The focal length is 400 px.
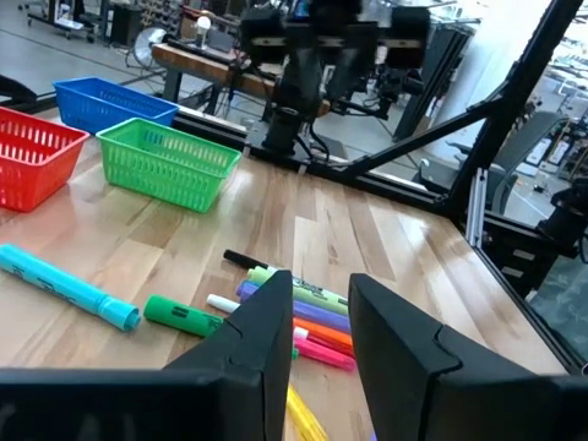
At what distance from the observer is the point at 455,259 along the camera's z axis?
0.625 meters

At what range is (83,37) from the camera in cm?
401.0

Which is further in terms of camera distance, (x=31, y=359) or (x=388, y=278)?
(x=388, y=278)

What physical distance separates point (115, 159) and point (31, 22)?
4.846 m

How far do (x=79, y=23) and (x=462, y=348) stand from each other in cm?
485.6

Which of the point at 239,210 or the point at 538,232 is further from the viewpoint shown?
the point at 538,232

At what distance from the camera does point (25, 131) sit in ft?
1.443

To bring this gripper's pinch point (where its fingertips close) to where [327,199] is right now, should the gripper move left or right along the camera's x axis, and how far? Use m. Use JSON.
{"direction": "right", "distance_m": 0.048}

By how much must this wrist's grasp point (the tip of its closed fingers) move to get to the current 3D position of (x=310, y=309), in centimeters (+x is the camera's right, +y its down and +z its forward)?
(0.5, 6.0, 24.9)

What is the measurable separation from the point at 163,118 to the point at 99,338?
428 mm

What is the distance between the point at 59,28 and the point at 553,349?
4.821m

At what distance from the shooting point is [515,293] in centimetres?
57.7

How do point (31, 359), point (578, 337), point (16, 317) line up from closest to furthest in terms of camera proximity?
1. point (31, 359)
2. point (16, 317)
3. point (578, 337)

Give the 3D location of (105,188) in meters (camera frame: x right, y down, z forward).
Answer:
(-0.224, -0.039, 0.471)

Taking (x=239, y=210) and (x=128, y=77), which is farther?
(x=128, y=77)

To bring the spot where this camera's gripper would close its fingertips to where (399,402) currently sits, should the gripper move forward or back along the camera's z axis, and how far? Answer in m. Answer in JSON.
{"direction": "back", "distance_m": 0.038}

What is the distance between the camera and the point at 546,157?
10.548 feet

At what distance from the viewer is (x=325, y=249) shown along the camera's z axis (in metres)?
0.514

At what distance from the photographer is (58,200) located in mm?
416

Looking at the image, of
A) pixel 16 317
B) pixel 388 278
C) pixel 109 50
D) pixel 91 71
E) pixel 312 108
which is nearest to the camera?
pixel 16 317

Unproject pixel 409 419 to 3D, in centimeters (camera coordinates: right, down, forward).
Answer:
(2.0, 3.4, 6.8)

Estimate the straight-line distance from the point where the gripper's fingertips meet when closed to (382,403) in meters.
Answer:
0.035

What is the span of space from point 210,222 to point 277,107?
319 mm

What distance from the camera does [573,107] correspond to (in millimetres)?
3248

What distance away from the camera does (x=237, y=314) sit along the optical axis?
7.8 centimetres

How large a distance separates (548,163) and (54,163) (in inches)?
144.56

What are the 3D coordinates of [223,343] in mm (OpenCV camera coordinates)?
(-12, 20, 65)
